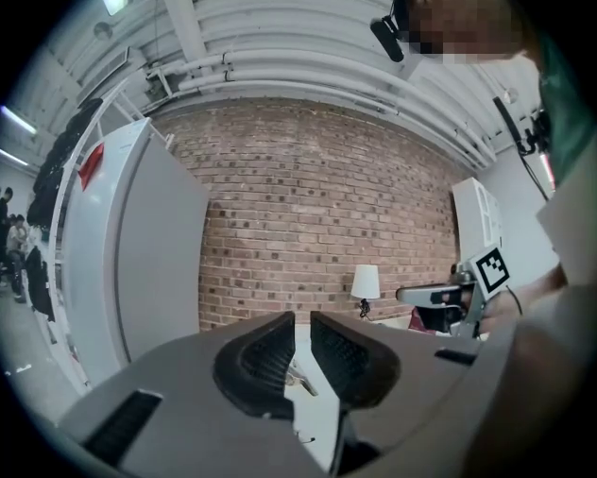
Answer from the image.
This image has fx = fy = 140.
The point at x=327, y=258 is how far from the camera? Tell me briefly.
Close to 83.8 cm.
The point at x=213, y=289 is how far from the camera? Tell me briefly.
Close to 75.4 cm.
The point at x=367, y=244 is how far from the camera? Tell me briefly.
Close to 87.2 cm.
